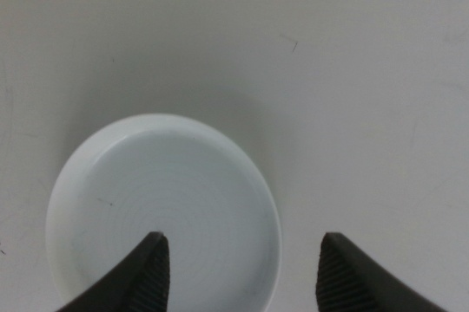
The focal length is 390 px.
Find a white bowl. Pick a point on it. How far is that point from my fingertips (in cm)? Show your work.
Where the fingertips would meet: at (244, 259), depth ~ 11.9 cm
White bowl: at (157, 176), depth ~ 30.4 cm
Ahead = object depth - fingertip depth = 30.4 - 11.9 = 18.5 cm
Right of the fingertips ~ -5.7 cm
Down from the fingertips ~ -1.5 cm
Straight-line distance = sqrt(ahead**2 + right**2 + down**2) = sqrt(18.5**2 + (-5.7)**2 + (-1.5)**2) = 19.4 cm
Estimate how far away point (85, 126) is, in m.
0.322
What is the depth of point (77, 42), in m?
0.318
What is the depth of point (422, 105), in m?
0.274
